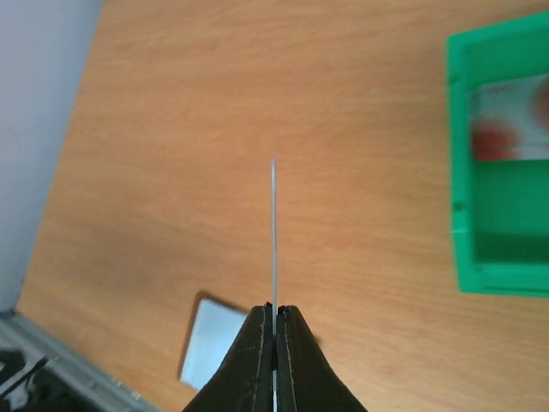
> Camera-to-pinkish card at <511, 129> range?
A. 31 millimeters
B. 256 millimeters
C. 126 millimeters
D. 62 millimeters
B
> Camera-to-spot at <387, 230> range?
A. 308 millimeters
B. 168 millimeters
A
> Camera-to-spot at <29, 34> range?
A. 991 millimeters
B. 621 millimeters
B
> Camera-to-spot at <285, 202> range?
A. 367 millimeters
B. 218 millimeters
A
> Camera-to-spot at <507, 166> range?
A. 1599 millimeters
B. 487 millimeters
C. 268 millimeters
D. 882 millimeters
C
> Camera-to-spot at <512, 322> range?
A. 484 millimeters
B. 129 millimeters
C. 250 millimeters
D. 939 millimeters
C
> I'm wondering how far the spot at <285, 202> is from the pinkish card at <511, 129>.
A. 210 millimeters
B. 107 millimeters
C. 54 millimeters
A
